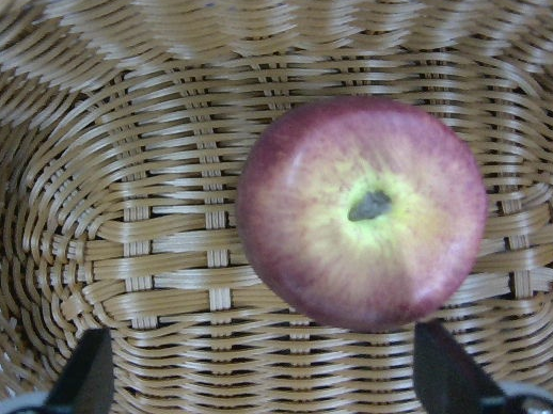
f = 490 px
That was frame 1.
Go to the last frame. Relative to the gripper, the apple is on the right.
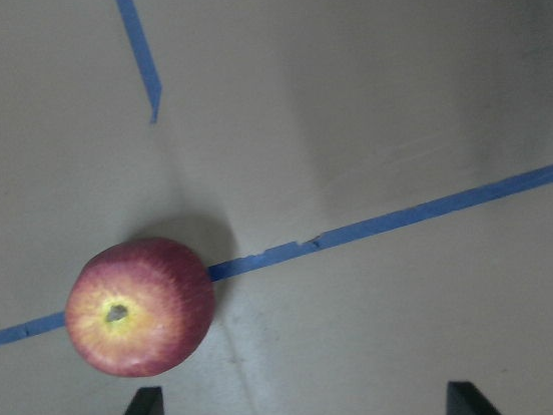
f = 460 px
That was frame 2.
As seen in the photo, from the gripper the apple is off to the left.
